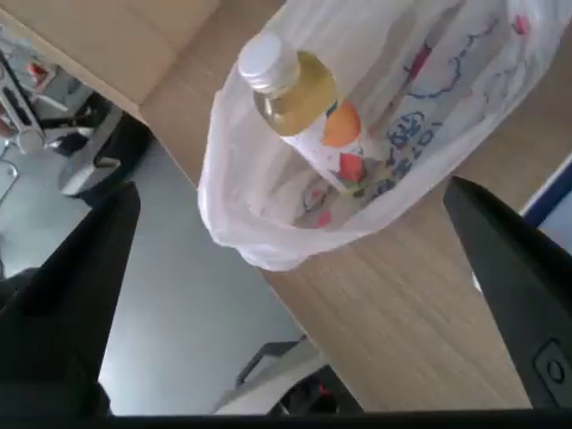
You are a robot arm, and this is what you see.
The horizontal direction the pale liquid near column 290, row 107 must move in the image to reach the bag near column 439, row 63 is right.
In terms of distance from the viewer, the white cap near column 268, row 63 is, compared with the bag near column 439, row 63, closer.
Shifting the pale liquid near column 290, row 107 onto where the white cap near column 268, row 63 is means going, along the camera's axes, 0.016 metres to the left, 0.022 metres up and 0.025 metres back.
